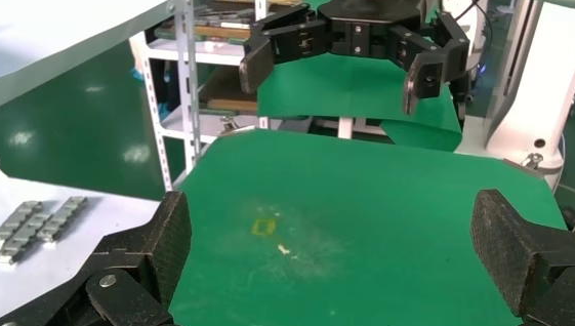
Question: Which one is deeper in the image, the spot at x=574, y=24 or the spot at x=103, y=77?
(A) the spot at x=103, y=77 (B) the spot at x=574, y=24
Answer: (A) the spot at x=103, y=77

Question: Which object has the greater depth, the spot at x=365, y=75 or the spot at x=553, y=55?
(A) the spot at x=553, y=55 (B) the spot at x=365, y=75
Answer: (A) the spot at x=553, y=55

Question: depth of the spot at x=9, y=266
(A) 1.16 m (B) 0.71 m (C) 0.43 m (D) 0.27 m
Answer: (B) 0.71 m

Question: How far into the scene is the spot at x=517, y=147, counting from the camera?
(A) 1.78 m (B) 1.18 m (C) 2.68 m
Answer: (A) 1.78 m

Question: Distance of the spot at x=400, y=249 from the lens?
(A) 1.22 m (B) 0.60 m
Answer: (B) 0.60 m

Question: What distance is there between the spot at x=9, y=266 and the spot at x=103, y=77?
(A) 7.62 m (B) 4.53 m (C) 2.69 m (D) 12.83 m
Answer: (C) 2.69 m

